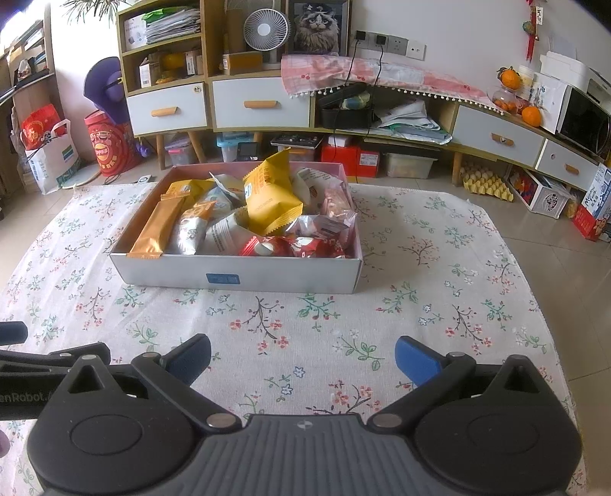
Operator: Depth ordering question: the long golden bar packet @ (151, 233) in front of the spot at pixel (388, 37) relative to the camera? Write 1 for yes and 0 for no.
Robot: 1
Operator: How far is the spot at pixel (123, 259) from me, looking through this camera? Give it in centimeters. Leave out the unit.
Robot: 24.1
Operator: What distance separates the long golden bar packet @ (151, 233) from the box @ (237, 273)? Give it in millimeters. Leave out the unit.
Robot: 100
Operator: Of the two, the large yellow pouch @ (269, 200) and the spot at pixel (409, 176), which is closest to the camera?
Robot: large yellow pouch @ (269, 200)
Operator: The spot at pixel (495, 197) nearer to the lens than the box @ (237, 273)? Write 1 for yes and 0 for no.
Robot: 0
